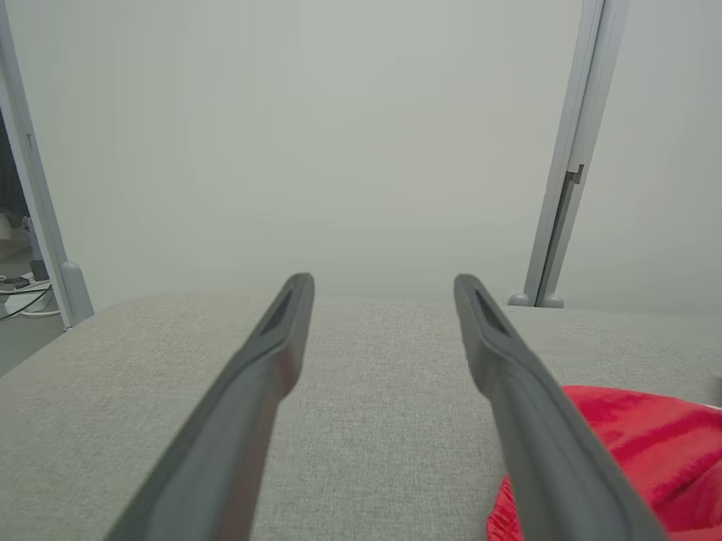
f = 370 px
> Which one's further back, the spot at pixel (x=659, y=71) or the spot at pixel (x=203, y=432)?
The spot at pixel (x=659, y=71)
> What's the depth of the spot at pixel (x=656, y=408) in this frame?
Around 0.243 metres
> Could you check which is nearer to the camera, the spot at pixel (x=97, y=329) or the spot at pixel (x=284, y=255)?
The spot at pixel (x=97, y=329)
